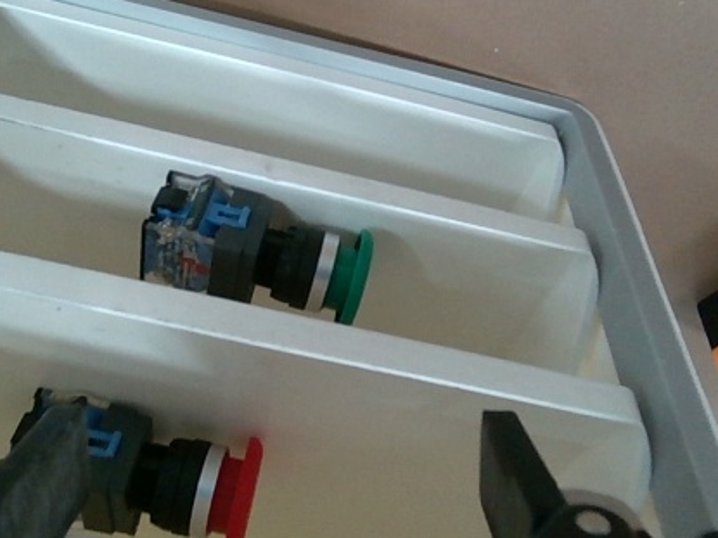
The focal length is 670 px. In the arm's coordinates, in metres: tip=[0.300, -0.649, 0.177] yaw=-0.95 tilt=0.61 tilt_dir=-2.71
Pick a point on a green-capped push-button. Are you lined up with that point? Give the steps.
Green-capped push-button: pixel (253, 260)
Going straight down, the gripper lands at: (301, 356)
Error right in the picture ≈ -0.022 m
Error up in the picture ≈ -0.007 m, ignoring height (the point only appears above the landing spot because of the viewpoint)
Picture right, in the arm's axes = (cos(yaw), sin(yaw)) = (cos(-0.95), sin(-0.95)) = (0.582, -0.813)
Picture up, in the arm's axes = (-sin(yaw), cos(yaw)) = (0.813, 0.582)
Move = error right × picture right + error up × picture up = -0.022 × (0.582, -0.813) + (-0.007) × (0.813, 0.582) = (-0.018, 0.014) m
New position = tip + move = (0.300, -0.649) + (-0.018, 0.014) = (0.282, -0.635) m
Distance to move = √((-0.018)² + 0.014²) = 0.023 m
Lined up (within 0.02 m)? 0.023 ≥ 0.02, so no
